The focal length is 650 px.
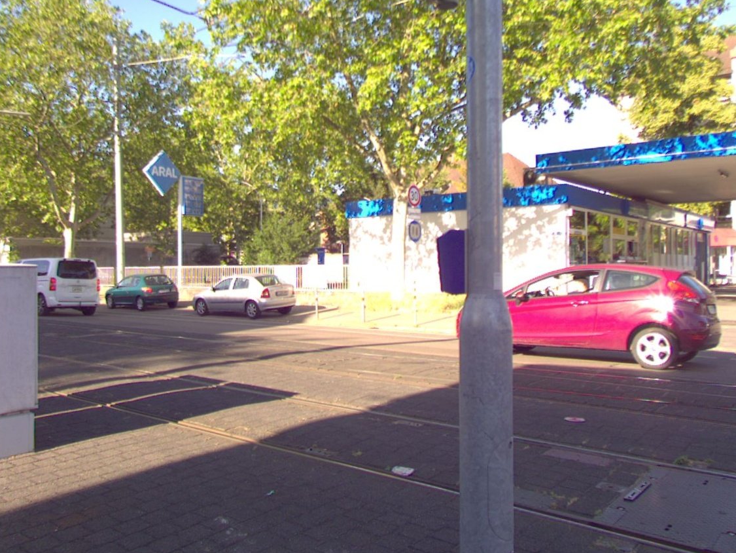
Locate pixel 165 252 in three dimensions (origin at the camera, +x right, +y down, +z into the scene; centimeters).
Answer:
(-1644, -189, 5161)

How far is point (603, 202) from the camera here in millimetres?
26323

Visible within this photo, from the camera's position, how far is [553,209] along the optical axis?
77.6 feet

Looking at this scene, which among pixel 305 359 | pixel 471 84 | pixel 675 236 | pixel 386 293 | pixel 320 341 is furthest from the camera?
pixel 675 236

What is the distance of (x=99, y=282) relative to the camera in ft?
67.4

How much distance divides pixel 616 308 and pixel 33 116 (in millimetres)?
28336

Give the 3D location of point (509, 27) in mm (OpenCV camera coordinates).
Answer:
(424, -729, 2000)

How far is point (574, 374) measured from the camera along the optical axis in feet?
27.9

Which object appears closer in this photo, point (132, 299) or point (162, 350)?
point (162, 350)

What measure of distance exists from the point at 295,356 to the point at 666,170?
61.6 ft

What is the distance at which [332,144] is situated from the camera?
2458 centimetres

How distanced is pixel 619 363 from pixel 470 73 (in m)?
8.91

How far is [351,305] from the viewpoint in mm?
22554

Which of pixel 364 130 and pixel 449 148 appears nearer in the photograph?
pixel 449 148

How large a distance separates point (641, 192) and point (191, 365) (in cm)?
2649

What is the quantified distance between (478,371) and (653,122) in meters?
49.6

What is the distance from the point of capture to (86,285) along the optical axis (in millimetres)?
20099

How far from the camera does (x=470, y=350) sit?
11.5 metres

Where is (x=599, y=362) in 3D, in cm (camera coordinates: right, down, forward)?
(339, 123, 1004)

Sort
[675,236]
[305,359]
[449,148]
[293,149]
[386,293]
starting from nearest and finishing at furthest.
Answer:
[305,359], [449,148], [386,293], [293,149], [675,236]

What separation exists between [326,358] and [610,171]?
17416 mm

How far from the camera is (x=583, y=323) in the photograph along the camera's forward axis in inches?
389

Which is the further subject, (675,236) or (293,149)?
(675,236)
